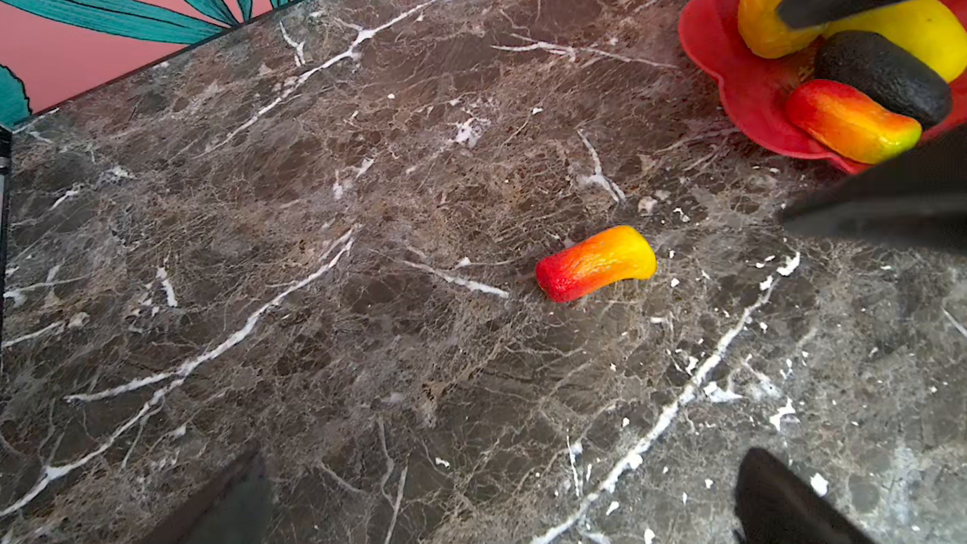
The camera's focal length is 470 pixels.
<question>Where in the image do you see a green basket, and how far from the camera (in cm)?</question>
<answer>not in this picture</answer>
<question>Before grasping the long yellow fruit near column 913, row 27, should you move the gripper right? Return a boolean.</question>
<answer>true</answer>
<question>Point to the red flower-shaped fruit bowl, then give the depth in cm.</question>
<answer>column 715, row 24, 40.7 centimeters</answer>
